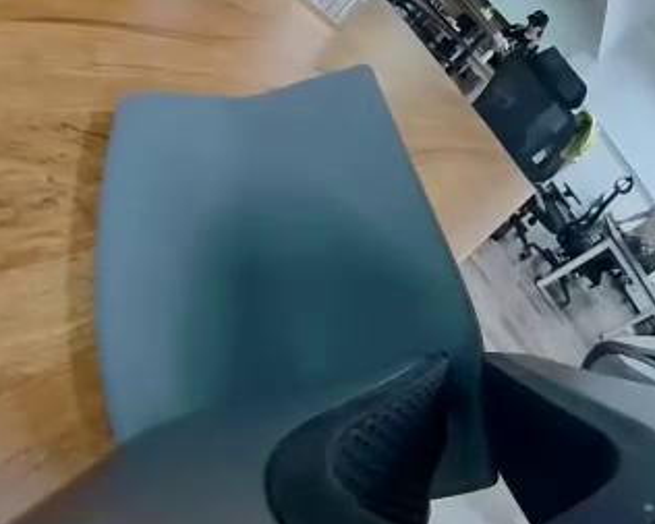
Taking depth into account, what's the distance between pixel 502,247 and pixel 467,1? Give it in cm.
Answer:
I'd say 193.6 cm.
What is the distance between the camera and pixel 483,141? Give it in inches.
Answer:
24.6 in.
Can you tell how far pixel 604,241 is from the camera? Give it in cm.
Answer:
It's roughly 177.8 cm from the lens.
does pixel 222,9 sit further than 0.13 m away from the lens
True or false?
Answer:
true
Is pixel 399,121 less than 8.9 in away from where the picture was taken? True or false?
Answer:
false
